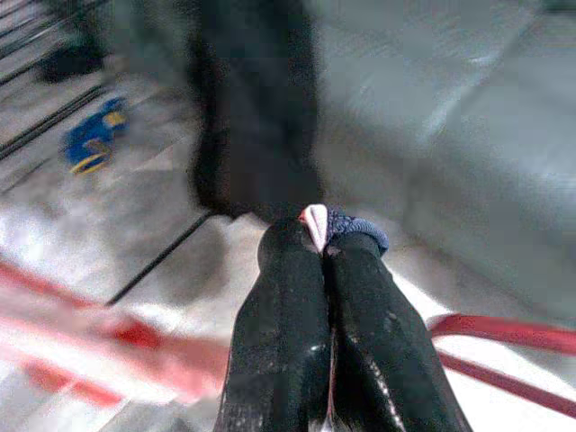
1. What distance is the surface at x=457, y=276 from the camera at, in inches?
33.6 in
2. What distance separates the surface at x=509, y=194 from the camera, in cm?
53.4 cm
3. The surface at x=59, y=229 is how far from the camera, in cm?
101.4 cm
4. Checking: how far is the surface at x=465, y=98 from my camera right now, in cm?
59.8 cm
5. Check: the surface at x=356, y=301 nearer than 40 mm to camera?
No
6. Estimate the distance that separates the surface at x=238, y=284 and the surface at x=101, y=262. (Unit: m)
0.373 m
